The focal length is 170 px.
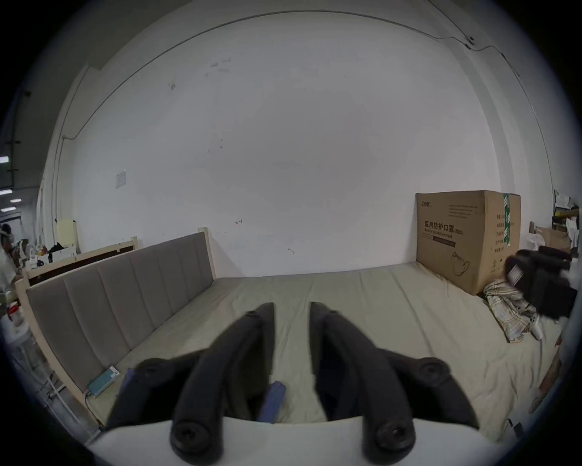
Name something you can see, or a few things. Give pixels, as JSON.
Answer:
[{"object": "grey headboard", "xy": [119, 302]}]

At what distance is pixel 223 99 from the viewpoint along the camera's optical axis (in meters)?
0.988

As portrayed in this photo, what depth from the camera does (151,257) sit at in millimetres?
607

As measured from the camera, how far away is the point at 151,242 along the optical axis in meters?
1.221

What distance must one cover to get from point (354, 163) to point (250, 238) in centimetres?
84.8

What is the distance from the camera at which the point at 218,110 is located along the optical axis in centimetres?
100.5

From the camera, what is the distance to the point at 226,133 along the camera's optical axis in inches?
40.69

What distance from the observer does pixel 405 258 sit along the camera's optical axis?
1.067 meters

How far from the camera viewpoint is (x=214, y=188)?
3.616 feet

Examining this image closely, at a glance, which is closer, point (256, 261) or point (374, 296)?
point (374, 296)

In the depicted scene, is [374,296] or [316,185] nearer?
[374,296]

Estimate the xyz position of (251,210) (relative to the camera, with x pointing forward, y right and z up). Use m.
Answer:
(1.106, -0.259, 0.156)

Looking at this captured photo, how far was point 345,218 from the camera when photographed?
1063 mm

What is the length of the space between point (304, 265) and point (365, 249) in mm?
426

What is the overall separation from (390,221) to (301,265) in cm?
68.2

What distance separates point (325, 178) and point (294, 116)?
47.6cm

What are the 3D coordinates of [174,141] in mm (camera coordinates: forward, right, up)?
(1066, -956, 758)

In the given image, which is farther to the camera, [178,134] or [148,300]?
[178,134]
